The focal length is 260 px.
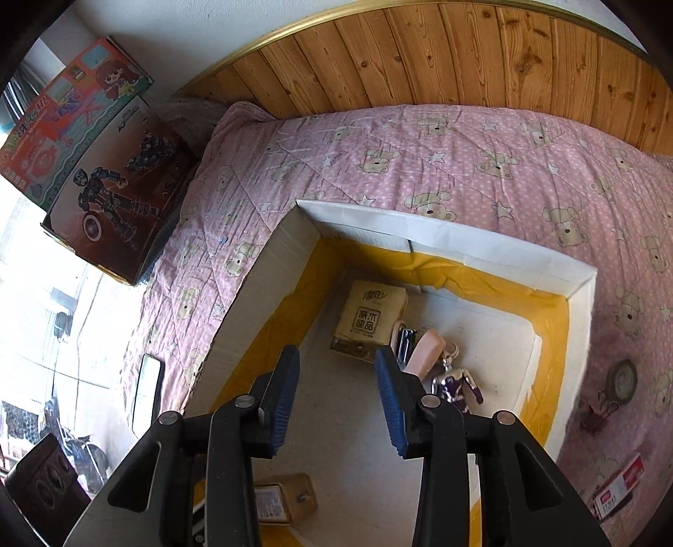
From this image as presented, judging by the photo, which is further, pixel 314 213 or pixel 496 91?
pixel 496 91

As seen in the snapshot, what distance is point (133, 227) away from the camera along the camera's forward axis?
1.689ft

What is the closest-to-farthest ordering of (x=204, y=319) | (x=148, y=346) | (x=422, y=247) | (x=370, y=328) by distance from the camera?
(x=422, y=247) → (x=370, y=328) → (x=204, y=319) → (x=148, y=346)

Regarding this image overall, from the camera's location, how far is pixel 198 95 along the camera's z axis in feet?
1.612

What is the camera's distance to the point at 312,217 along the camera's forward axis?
0.673 feet

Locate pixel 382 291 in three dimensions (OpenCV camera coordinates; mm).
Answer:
(43, 5, 243)

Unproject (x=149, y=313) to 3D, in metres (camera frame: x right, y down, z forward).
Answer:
(-0.389, 0.058, 0.437)

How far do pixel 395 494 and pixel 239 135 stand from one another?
28.39 inches

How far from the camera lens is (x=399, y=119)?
383mm

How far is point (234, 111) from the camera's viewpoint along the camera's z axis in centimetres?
49.3

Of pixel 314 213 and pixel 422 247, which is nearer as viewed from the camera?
pixel 422 247

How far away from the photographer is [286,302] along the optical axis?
0.224 m

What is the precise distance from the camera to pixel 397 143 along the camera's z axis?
0.360 m

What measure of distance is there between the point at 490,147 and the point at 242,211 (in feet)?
1.388

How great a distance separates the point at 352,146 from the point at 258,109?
0.322 meters

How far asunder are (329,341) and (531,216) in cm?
27.7

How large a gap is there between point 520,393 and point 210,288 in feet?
1.406

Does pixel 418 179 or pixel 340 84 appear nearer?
pixel 418 179

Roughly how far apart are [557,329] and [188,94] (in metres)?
0.883

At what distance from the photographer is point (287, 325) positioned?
0.763ft

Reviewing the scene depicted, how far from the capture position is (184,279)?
424 mm

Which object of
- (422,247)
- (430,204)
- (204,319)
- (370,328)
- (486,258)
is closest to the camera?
(486,258)

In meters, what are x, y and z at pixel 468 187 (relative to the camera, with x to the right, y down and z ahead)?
(0.167, -0.125, 0.280)
